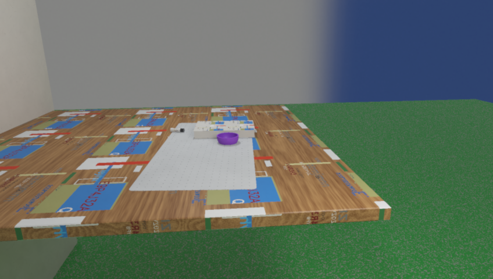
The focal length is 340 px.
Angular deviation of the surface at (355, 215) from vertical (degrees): 0
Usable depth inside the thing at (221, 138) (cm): 2.2
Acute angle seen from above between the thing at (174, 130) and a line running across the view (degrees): 9
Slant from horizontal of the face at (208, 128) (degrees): 1
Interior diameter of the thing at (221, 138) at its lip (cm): 6.3
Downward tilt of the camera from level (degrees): 17
